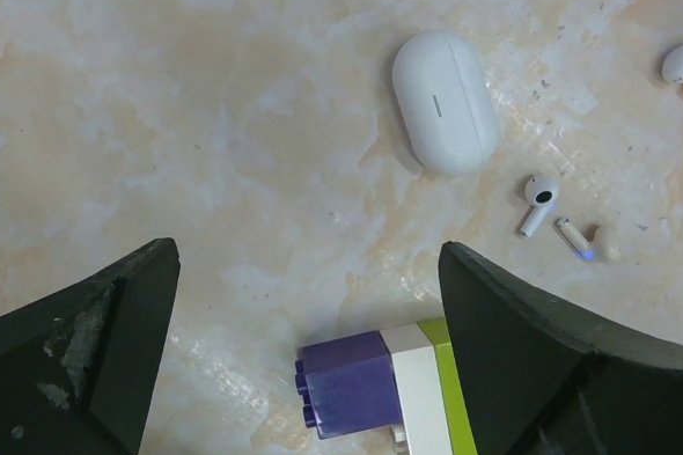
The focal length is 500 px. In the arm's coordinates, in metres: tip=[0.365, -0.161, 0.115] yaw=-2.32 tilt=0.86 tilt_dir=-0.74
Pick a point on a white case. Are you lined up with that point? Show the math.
White case: pixel (445, 102)
Going straight down, the gripper lands at: (307, 228)
Error right in the picture ≈ 0.061 m
Error up in the picture ≈ 0.058 m
Picture right, in the arm's axes = (cos(yaw), sin(yaw)) = (cos(-2.32), sin(-2.32)) = (-0.681, -0.732)
Picture up, in the arm's axes = (-sin(yaw), cos(yaw)) = (0.732, -0.681)
Move = error right · picture right + error up · picture up = 0.061 · (-0.681, -0.732) + 0.058 · (0.732, -0.681) = (0.001, -0.084) m
Goal = tip + move = (0.365, -0.161) + (0.001, -0.084) = (0.366, -0.245) m
Distance to move = √(0.001² + (-0.084)²) = 0.084 m
Lined up (within 0.02 m)? 0.084 ≥ 0.02, so no
